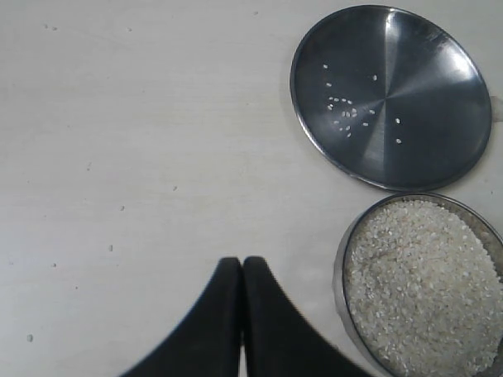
Would you need to slide right to line up with the bowl at pixel (x=492, y=243)? Answer yes or no.
Yes

What is the projected distance from the fingertips to the bowl at pixel (x=492, y=243) along the approach direction in mm? Leave out the unit.
180

